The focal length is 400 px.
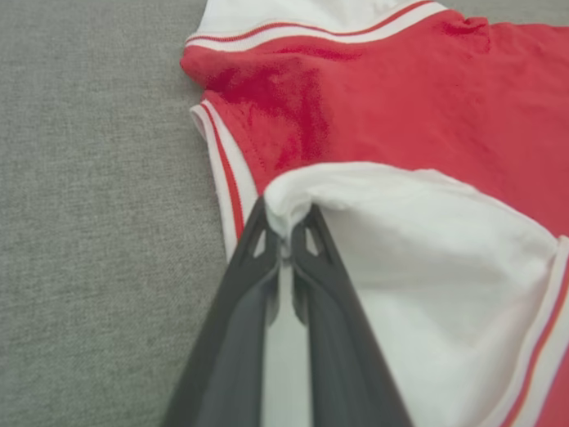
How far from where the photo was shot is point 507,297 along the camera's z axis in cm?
13.7

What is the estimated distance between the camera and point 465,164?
0.581 feet

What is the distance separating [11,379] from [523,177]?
0.206 metres

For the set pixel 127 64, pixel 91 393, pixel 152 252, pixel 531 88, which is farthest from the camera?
pixel 531 88

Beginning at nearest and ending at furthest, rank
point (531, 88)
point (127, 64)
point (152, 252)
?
point (152, 252) < point (127, 64) < point (531, 88)

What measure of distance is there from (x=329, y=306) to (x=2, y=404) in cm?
9.9

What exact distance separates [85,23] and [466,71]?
209 mm

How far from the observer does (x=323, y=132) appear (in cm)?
16.2

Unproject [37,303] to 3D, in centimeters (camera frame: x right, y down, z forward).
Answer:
(-7.7, 2.8, 12.3)

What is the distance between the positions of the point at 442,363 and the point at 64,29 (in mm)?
228

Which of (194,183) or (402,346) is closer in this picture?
(402,346)

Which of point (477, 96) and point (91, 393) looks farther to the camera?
point (477, 96)

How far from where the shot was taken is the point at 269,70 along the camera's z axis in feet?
0.560

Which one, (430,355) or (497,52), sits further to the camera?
(497,52)

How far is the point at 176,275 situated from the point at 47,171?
0.066 metres

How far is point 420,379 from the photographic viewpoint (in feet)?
0.407

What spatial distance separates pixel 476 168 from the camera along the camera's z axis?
0.579ft

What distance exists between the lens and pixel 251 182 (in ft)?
0.491

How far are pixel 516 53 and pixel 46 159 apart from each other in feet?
0.836

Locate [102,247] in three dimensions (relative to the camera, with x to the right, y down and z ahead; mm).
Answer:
(-63, 12, 135)

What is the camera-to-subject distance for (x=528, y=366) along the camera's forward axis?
130 mm

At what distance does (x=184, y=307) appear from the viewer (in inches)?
5.12

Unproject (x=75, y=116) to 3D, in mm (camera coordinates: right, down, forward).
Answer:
(-89, -41, 163)
